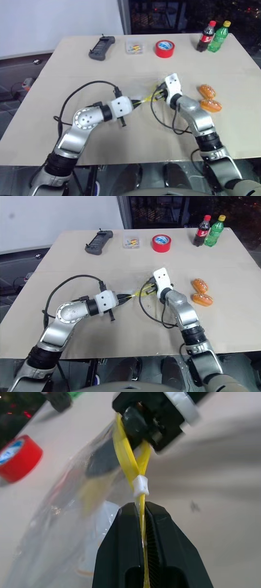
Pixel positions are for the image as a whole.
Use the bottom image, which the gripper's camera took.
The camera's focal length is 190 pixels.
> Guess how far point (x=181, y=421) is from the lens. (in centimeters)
About 13.6 cm.
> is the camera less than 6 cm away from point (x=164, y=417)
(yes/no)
No.
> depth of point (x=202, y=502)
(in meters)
About 0.171 m.
